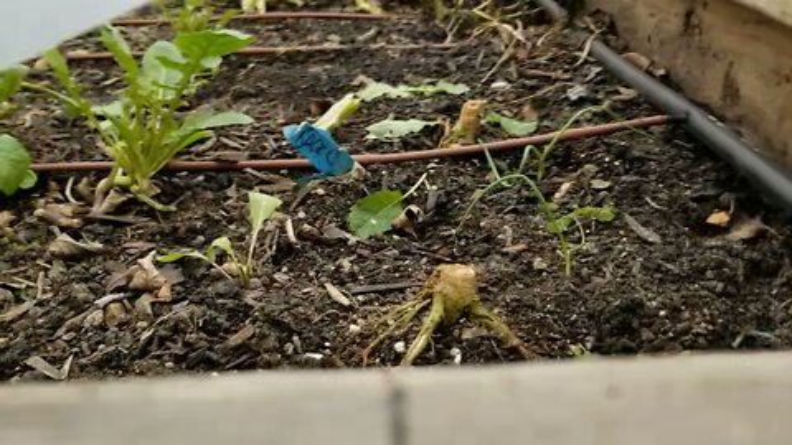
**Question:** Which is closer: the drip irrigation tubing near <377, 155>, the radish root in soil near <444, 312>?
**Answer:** That's the radish root in soil.

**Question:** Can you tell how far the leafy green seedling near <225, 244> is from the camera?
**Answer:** 160.2 centimetres or so.

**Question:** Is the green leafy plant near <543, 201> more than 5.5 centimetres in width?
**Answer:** yep

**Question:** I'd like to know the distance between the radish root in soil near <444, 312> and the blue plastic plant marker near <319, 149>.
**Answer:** That's roughly 32.3 centimetres.

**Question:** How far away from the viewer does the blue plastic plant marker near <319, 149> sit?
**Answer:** It's about 176.9 centimetres away.

